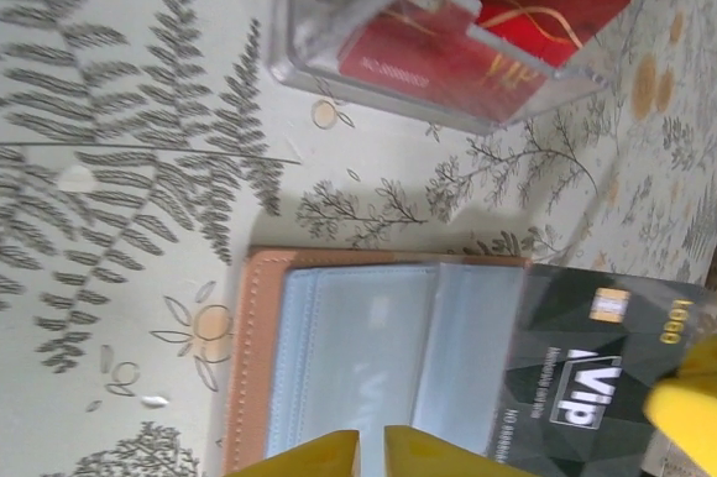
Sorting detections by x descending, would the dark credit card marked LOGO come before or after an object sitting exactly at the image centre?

Before.

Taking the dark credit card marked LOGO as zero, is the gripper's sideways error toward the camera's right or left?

Left.

